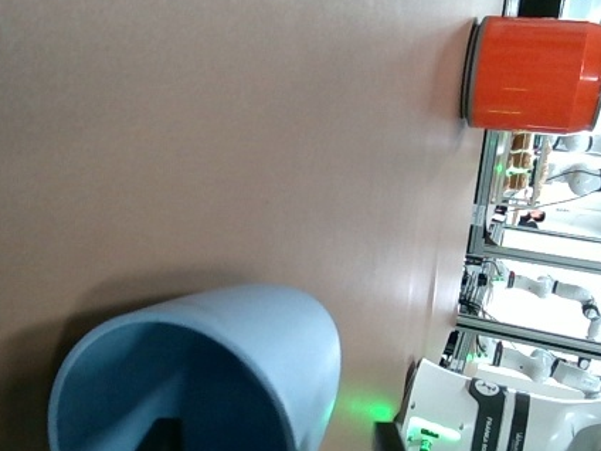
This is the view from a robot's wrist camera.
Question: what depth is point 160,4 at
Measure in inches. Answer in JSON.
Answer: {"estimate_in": 7.2}

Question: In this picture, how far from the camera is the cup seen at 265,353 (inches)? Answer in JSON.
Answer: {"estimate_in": 6.0}

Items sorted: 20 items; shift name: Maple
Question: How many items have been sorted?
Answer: 20 items have been sorted.

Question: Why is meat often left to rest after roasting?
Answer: Resting helps the meat keep its juices when it is cut.

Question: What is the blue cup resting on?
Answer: A brownish tabletop

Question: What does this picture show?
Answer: It shows a sideways view of a brownish tabletop with a light blue cup and a red-orange container on it, and white robot arms in the background.

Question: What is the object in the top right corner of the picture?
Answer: It is a shiny red-orange container with a dark rim at one end.

